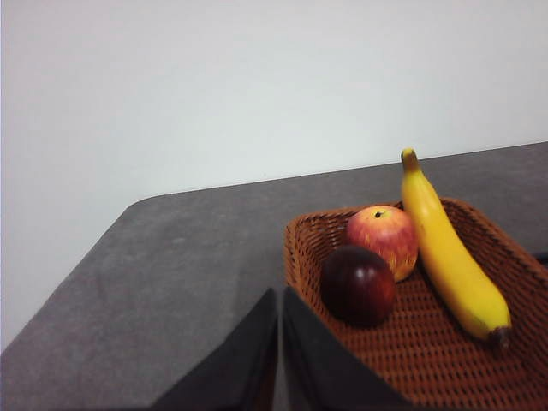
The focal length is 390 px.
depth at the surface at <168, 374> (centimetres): 32.5
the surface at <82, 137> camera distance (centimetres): 69.2
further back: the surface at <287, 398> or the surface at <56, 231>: surface at <56, 231>
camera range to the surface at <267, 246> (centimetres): 50.7
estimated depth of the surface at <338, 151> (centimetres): 73.1
